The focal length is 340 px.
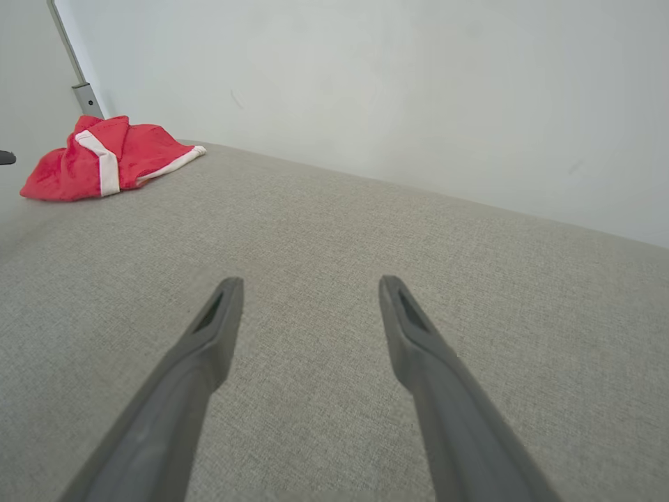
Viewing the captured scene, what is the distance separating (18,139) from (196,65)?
0.503 meters

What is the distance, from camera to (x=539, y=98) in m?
0.401

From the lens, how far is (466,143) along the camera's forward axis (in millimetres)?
471

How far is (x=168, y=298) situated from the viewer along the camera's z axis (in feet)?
0.777

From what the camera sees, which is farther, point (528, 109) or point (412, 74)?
point (412, 74)

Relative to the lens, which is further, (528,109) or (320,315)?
(528,109)

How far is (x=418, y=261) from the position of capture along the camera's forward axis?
25.9cm

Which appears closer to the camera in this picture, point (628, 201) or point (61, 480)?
point (61, 480)

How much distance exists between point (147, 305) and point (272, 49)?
1.572ft

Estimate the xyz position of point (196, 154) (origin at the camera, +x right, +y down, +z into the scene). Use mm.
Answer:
(-184, -129, 451)

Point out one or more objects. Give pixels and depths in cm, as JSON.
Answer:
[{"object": "garment", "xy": [107, 161], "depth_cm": 36.4}, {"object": "white wall", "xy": [435, 84], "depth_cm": 44.9}]

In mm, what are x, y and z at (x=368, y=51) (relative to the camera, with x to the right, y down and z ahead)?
(47, -275, 471)

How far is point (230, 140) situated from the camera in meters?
0.709

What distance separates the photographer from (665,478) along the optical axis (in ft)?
0.474

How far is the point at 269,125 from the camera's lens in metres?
0.635

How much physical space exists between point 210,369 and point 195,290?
17.9 cm

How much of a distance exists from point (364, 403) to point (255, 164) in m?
0.338

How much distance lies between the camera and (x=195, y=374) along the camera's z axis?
0.071 meters
